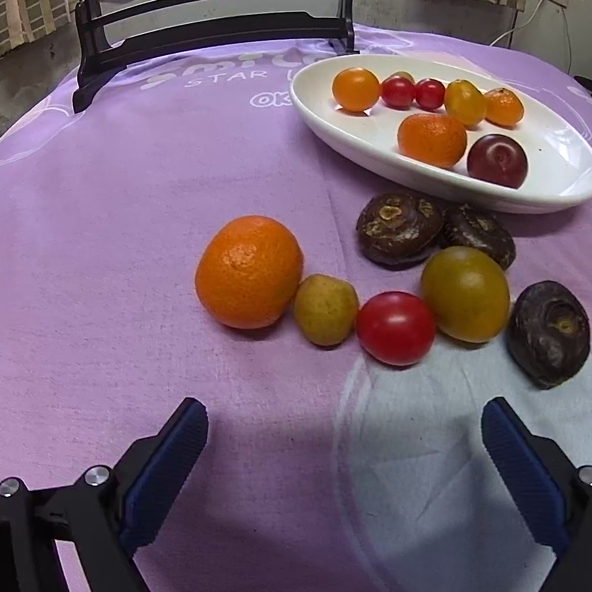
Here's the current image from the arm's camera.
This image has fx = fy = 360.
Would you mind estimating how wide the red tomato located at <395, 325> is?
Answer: Around 3.0 cm
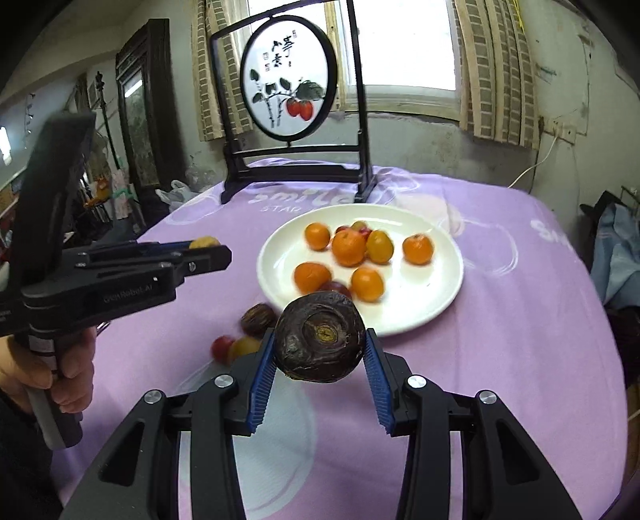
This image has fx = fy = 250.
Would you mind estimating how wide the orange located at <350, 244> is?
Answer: Around 4.3 cm
